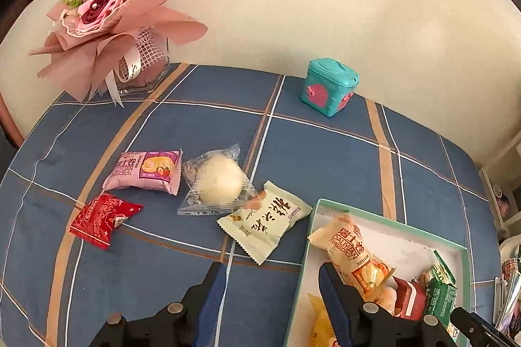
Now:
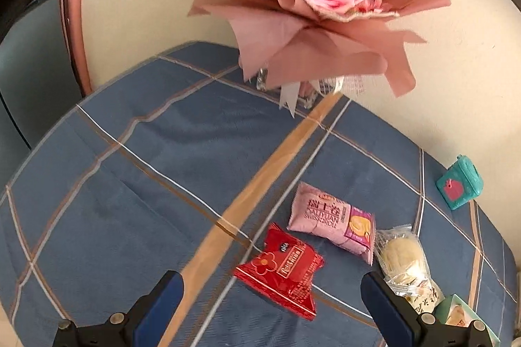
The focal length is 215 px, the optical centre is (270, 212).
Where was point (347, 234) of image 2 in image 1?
[141, 176]
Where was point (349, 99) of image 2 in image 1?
[195, 65]
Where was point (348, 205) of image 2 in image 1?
[143, 153]
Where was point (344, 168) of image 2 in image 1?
[168, 125]
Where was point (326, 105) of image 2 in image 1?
[168, 81]
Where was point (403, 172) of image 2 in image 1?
[243, 102]
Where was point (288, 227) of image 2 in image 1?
[104, 188]
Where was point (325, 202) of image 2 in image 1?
[126, 159]
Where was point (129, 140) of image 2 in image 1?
[35, 176]
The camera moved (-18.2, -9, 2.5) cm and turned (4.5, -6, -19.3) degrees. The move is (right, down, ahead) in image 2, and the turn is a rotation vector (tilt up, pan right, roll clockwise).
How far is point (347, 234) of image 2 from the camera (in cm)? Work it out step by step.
In image 1: (141, 176)
Lens distortion: too large to triangulate
Estimated depth ~ 20.4 cm
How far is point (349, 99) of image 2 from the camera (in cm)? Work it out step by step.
In image 1: (195, 65)
Lens distortion: too large to triangulate
Estimated depth ~ 38.9 cm
